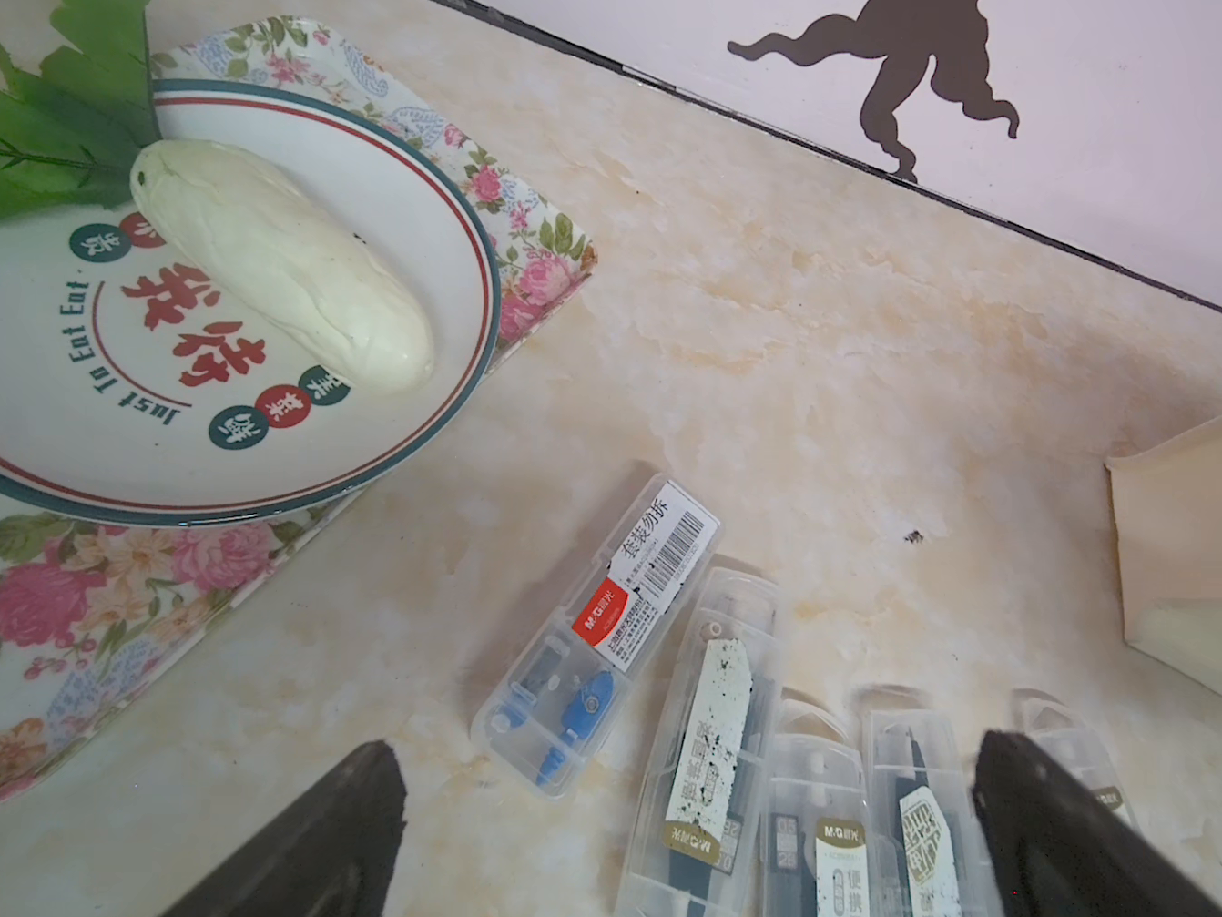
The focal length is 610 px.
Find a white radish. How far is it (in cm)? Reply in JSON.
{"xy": [275, 259], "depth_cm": 21.6}
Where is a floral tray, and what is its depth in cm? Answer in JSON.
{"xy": [37, 592], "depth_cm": 19.3}
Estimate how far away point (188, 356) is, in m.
0.233
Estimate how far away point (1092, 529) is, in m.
0.386
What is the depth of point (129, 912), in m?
0.171
